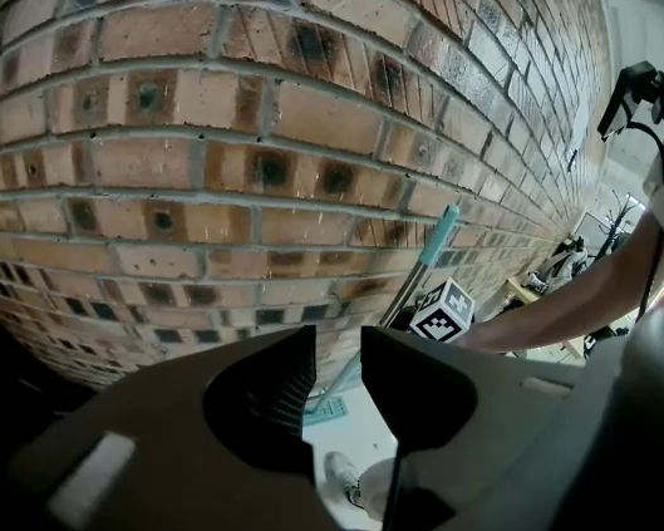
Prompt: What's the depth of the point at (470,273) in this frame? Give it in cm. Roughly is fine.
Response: 52cm

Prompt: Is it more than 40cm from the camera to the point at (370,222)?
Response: no

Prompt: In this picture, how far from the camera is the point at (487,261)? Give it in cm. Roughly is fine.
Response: 53cm

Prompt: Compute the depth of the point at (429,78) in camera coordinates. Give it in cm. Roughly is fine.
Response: 13cm

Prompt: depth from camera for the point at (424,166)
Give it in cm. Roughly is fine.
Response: 21cm

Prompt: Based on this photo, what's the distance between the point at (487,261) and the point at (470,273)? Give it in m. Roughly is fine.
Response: 0.09m

